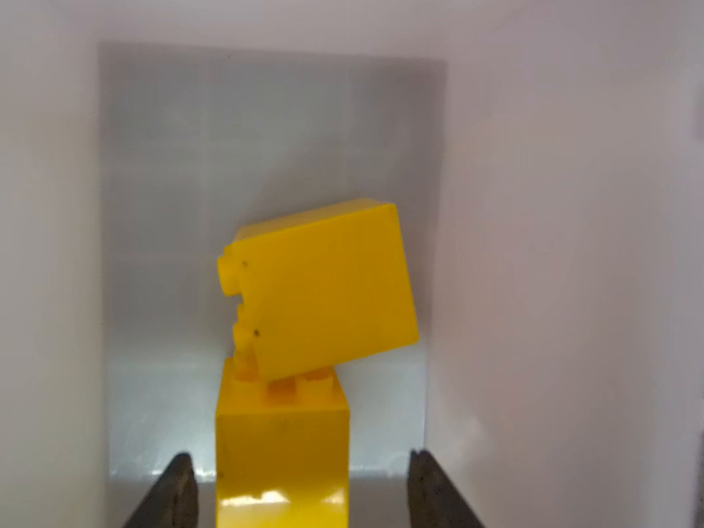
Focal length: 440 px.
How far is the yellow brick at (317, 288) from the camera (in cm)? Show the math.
Physical span ~ 3.9 cm
Endpoints: (240, 307), (406, 267)
Span in pixels = sqrt((406 - 240)**2 + (307 - 267)**2) = 171 px
Depth = focal length * physical span / span in pixels = 440 * 3.9 / 171 = 10.0 cm
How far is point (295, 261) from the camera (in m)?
0.10
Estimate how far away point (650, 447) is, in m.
0.06
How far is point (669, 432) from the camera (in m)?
0.06
